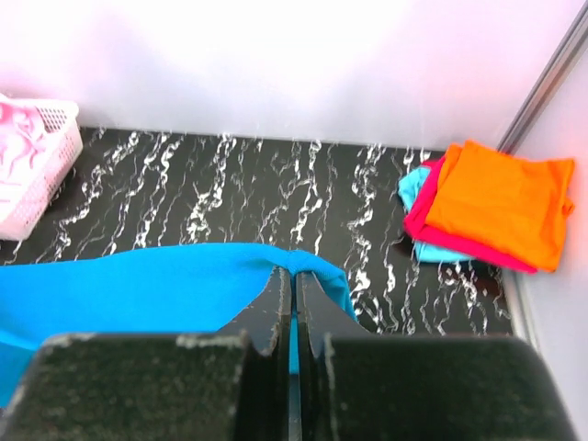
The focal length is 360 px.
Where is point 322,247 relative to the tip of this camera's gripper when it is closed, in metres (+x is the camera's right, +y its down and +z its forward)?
(0.051, 0.026, 0.557)

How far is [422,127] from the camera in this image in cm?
79.6

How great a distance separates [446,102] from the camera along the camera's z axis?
0.733 m

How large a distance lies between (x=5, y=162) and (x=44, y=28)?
0.316m

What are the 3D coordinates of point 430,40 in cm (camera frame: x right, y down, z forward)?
(23.5, -32.5, 63.0)

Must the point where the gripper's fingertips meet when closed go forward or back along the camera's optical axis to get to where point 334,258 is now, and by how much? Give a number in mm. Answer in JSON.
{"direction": "forward", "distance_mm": 544}

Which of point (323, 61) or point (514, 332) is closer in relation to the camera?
point (514, 332)

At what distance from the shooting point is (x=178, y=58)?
2.354 feet

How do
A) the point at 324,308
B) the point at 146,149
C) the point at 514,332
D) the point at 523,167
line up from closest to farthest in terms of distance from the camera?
the point at 324,308 → the point at 514,332 → the point at 523,167 → the point at 146,149

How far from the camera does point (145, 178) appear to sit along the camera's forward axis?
814 mm

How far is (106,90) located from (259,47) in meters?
0.386

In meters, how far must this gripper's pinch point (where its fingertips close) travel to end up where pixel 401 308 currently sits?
0.535

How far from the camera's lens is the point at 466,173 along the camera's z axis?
67.7 centimetres

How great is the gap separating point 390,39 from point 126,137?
0.653 meters

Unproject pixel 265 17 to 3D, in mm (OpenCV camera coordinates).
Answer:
(-58, -365, 630)

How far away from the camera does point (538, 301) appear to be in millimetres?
621

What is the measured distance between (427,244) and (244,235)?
354mm

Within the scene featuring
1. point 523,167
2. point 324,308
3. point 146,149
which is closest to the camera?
point 324,308

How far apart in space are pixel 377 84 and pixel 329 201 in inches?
10.03

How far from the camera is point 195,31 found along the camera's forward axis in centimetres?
66.5

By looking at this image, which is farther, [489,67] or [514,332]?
[489,67]

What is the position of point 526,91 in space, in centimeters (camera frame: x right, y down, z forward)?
(44.4, -25.8, 68.9)

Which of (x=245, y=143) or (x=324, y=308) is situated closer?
(x=324, y=308)

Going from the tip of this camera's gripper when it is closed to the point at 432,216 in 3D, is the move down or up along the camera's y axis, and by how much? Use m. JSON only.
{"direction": "up", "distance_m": 0.034}

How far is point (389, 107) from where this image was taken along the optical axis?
760 millimetres

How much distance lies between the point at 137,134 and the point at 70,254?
345mm

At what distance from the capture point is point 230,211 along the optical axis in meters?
0.758
